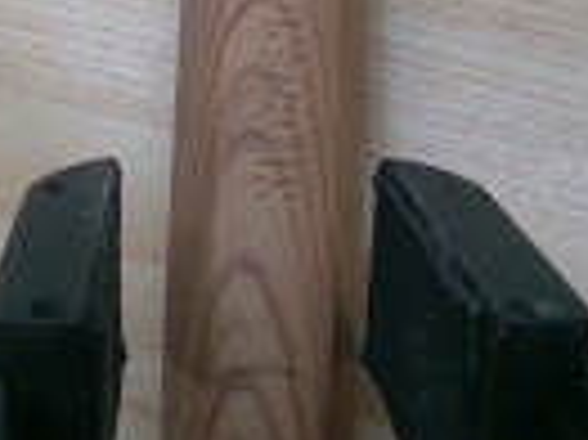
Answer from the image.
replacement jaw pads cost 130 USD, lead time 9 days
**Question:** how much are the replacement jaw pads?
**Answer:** 130 USD

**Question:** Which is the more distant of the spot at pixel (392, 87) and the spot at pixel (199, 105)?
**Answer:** the spot at pixel (392, 87)

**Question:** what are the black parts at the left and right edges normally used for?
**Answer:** They're gripper jaws, used to grasp and hold objects.

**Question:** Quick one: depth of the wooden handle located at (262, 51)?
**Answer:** 107 millimeters

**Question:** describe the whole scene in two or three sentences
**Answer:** Two dark gripper fingers come in from the left and right, with a brown piece of wood running between them. The wood has curved grain lines and some small marks cut into it near the top. Behind it is a light surface with a wood-grain look.

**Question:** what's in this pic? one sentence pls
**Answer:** A brown wooden bar with visible grain and small engraved marks sits between two dark gripper jaws, over a pale wood-grain surface.

